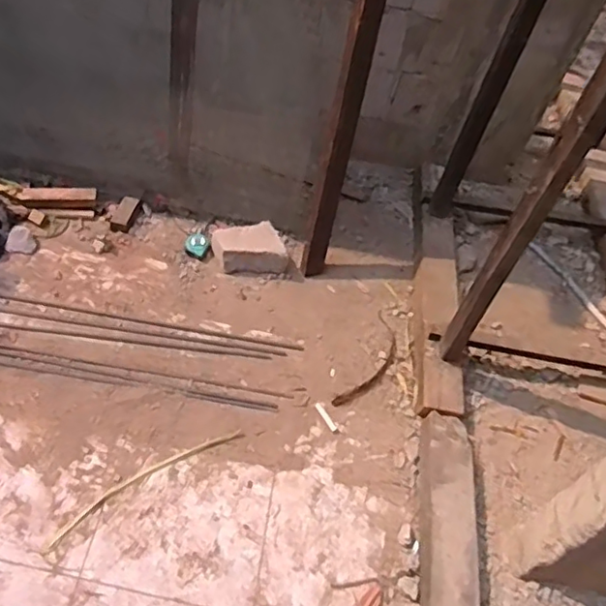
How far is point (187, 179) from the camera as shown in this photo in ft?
7.107

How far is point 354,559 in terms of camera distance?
146.8 cm

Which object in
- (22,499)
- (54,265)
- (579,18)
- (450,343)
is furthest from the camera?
(579,18)

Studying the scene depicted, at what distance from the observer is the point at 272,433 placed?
1.653 metres

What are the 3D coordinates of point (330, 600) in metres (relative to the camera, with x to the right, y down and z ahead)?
(0.061, 0.701, 1.395)

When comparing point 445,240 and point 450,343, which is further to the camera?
point 445,240

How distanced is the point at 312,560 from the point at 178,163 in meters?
1.417

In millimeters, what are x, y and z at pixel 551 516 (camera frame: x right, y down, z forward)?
(549, 480, 1398)

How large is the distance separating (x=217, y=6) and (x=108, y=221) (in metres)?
0.818

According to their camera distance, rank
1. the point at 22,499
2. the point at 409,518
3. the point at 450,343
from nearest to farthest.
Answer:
the point at 22,499, the point at 409,518, the point at 450,343

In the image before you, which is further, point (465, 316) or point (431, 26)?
point (431, 26)

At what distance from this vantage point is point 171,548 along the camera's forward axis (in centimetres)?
140.5

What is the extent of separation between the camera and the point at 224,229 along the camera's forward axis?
6.779ft

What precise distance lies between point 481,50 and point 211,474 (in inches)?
68.22

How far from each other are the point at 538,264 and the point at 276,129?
43.71 inches

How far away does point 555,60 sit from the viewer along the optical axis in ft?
7.226

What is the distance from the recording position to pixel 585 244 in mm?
2474

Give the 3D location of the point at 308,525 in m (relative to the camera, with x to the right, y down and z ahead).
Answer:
(0.009, 0.563, 1.497)

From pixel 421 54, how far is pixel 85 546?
1.966m

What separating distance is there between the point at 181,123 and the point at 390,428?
4.035ft

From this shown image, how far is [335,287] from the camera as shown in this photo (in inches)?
80.80

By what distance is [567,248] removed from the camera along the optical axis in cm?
242.1

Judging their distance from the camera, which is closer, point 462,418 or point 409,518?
point 409,518
